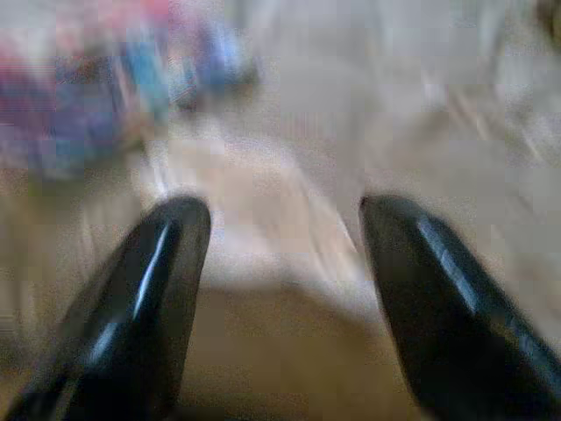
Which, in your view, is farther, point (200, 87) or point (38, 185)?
point (200, 87)

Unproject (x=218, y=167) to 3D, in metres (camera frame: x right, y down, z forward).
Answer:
(-0.041, -0.026, 0.241)

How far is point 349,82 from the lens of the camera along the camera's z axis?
1.089ft

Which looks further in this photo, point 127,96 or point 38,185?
point 127,96

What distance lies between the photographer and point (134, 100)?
0.250m

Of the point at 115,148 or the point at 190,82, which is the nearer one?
the point at 115,148

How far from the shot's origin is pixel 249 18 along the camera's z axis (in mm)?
367

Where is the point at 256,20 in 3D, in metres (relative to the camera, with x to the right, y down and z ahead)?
(-0.023, -0.193, 0.367)

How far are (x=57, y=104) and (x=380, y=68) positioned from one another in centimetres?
28.7

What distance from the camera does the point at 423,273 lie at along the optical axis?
0.216ft

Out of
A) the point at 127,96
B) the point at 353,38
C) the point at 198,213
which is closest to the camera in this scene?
the point at 198,213

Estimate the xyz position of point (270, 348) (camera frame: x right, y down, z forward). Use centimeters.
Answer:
(-0.4, 7.9, 19.5)

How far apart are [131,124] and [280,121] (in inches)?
4.34

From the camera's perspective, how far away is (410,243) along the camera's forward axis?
7.1cm

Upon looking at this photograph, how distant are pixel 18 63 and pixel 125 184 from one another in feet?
0.449

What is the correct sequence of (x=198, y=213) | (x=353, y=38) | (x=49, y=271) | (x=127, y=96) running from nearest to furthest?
(x=198, y=213) < (x=49, y=271) < (x=127, y=96) < (x=353, y=38)

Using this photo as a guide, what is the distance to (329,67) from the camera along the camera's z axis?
1.115 ft

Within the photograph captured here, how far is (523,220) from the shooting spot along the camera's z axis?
262 mm

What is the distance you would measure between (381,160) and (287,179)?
0.081 meters

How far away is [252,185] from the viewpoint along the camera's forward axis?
237 mm

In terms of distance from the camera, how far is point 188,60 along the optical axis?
0.949ft

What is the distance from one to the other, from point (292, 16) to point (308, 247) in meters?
0.291

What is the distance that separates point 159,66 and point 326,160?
151mm
